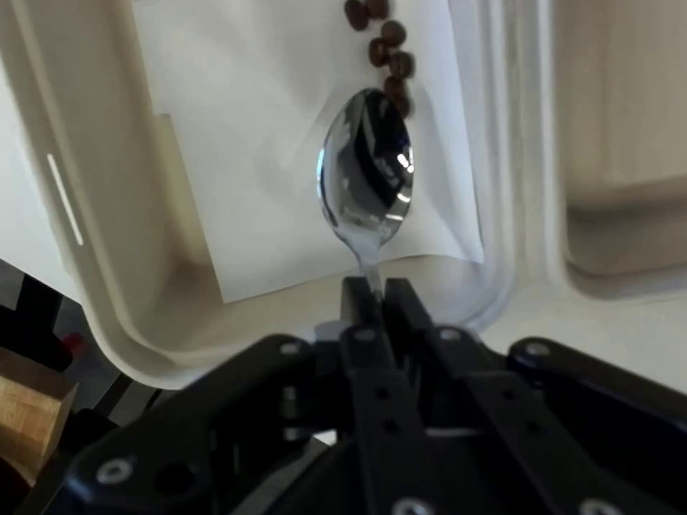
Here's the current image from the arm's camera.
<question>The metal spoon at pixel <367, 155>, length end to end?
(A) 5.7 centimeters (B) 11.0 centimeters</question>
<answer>(A) 5.7 centimeters</answer>
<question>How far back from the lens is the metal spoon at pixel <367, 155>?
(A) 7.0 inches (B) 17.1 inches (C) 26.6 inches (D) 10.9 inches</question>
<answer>(A) 7.0 inches</answer>
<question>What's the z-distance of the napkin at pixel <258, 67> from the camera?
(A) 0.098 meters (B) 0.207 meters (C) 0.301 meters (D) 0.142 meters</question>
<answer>(B) 0.207 meters</answer>
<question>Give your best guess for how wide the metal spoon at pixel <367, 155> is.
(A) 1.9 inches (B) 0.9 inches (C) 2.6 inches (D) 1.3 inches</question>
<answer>(D) 1.3 inches</answer>
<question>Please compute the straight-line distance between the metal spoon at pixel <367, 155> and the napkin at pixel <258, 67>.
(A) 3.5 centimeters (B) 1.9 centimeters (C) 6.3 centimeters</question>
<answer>(C) 6.3 centimeters</answer>
